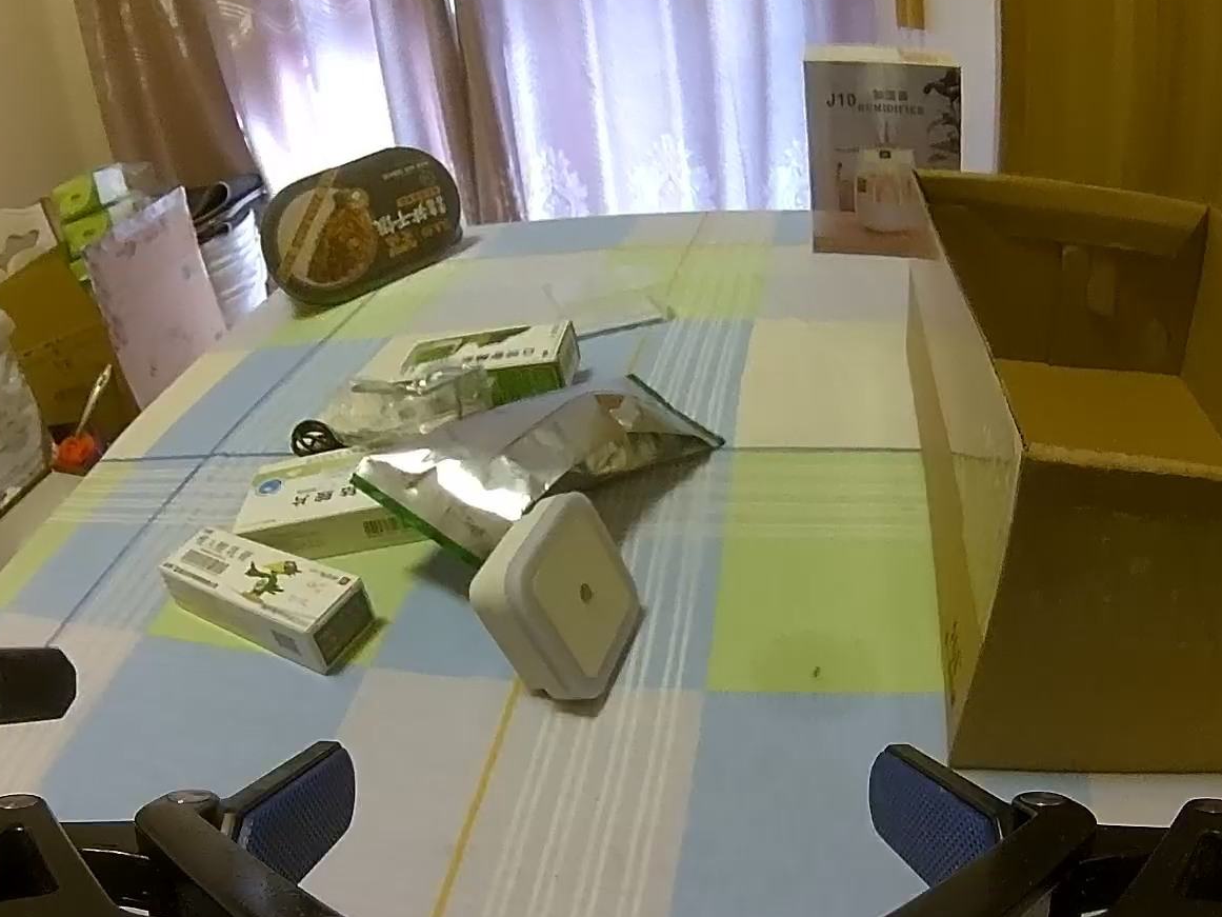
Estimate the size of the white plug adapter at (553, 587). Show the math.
True size: about 7.1 cm
Endpoints: (512, 527), (615, 678)
Size in the image = sqrt((615 - 512)^2 + (678 - 527)^2) = 183 px
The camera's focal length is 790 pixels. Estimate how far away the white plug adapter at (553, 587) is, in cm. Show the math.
Depth = focal length * true size / size in the image = 790 * 7.1 / 183 = 30.7 cm
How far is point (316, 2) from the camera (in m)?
1.28
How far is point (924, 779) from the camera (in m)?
0.12
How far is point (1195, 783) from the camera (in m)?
0.23
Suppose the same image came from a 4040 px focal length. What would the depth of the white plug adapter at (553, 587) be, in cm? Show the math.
Depth = focal length * true size / size in the image = 4040 * 7.1 / 183 = 156.7 cm
